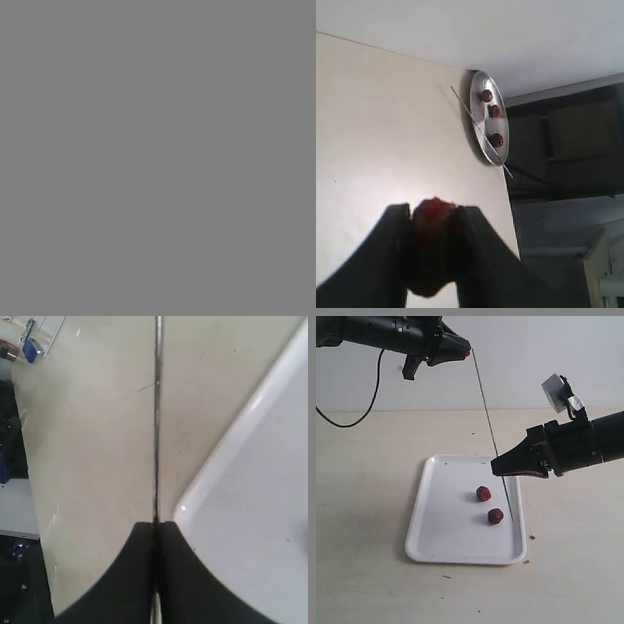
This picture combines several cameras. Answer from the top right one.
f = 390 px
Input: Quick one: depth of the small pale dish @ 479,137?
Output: Estimated at 77.5 centimeters.
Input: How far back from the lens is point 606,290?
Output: Close to 170.5 centimeters.
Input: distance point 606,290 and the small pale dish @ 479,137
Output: roughly 121.4 centimeters
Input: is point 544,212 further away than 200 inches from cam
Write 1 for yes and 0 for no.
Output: 0
